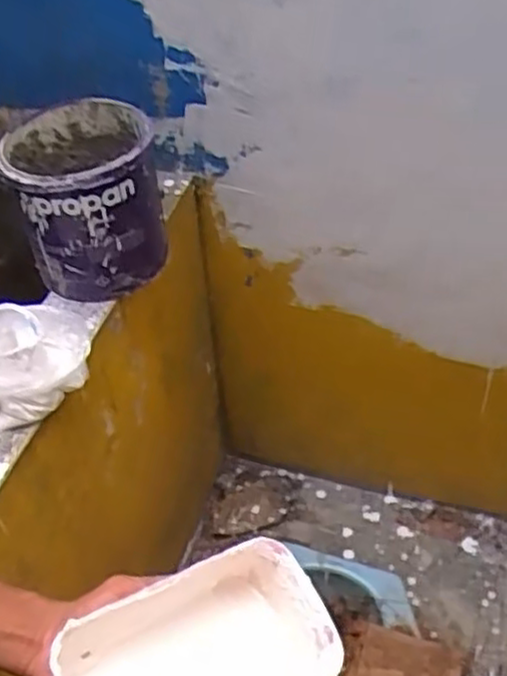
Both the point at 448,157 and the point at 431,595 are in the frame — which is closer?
the point at 448,157

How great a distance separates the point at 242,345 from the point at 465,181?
0.503 m

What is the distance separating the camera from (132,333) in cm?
98.9

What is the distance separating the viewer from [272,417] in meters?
1.439

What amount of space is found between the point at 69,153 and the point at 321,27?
35.3cm

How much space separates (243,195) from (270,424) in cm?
52.4

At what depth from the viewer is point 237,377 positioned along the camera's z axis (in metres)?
1.395

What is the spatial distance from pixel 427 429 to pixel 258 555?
0.853 m

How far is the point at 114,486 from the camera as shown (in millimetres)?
972

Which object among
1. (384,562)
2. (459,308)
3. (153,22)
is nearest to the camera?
(153,22)

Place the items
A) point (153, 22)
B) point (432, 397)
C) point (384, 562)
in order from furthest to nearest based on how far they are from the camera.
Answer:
point (384, 562), point (432, 397), point (153, 22)

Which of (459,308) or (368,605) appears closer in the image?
(459,308)

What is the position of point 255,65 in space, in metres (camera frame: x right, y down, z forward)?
(0.002, -0.354, 0.941)

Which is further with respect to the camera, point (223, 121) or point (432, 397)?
point (432, 397)

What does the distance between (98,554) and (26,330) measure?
0.311 metres

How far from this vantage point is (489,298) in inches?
44.42

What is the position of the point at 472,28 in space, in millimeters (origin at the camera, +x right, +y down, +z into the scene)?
(245, -347, 827)

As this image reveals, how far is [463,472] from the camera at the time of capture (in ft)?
4.618

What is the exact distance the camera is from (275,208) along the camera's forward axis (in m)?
1.118

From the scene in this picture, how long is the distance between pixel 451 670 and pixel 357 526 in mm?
334

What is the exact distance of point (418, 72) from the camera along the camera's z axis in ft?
2.975

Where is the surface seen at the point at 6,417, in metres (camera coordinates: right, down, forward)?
(-0.268, 0.087, 0.774)

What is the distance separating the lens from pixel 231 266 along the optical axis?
1.213 m
